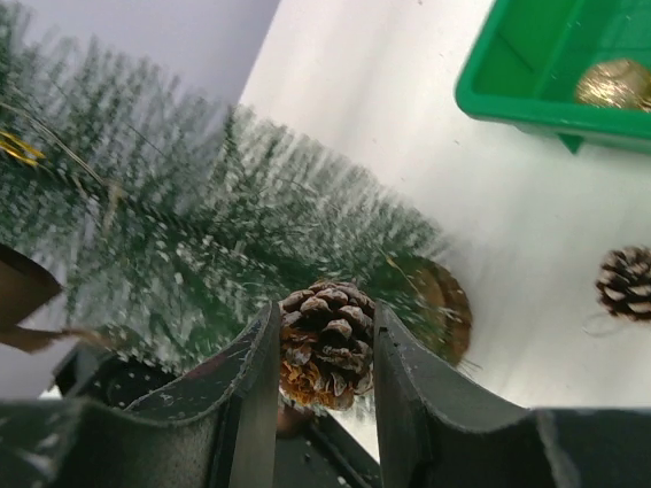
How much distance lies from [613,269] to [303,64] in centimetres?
42.0

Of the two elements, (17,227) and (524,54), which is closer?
(17,227)

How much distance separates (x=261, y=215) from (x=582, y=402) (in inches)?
7.58

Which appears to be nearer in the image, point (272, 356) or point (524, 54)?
point (272, 356)

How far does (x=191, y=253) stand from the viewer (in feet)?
0.650

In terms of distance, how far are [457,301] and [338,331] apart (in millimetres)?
167

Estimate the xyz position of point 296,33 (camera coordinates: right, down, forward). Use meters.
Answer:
(-0.035, -0.257, 0.556)

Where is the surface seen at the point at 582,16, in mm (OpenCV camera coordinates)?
(166, -147, 285)

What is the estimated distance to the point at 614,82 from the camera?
0.230 m

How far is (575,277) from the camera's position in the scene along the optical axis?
24.8 cm

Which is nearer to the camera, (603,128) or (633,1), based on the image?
(603,128)

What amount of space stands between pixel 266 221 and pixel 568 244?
0.576 ft

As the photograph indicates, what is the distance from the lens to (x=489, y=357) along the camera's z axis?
27.3 centimetres

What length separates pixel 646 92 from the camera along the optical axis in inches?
8.90

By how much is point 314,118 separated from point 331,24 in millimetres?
116

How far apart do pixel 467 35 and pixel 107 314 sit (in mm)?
328

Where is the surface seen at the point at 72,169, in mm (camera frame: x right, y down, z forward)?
(-98, -29, 178)

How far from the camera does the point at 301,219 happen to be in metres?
0.211

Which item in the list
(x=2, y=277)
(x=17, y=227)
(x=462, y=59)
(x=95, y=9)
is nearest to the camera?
(x=2, y=277)

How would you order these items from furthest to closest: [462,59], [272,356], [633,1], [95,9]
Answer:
[95,9]
[462,59]
[633,1]
[272,356]

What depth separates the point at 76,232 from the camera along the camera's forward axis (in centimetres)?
18.1

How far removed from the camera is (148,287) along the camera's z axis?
189mm

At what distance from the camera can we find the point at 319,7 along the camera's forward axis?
0.532 m
